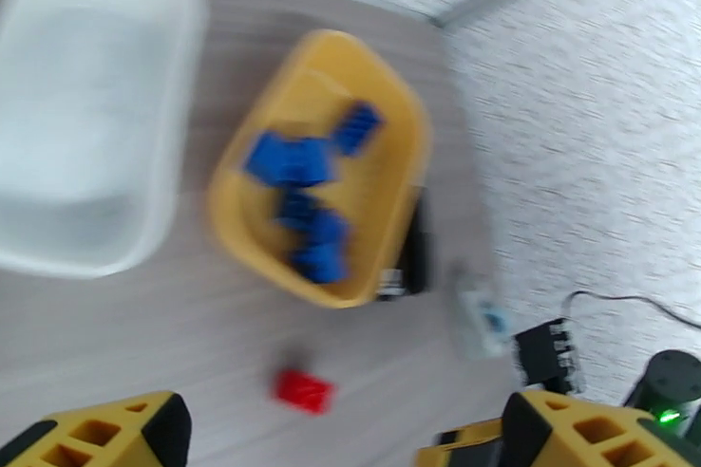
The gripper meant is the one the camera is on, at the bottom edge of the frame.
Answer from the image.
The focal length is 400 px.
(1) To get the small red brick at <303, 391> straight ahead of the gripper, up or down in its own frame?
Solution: Down
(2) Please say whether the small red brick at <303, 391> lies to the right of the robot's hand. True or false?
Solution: False
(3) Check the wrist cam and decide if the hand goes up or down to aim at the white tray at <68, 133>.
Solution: Up
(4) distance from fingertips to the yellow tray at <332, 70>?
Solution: 374 millimetres
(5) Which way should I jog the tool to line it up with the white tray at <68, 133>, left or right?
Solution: Left
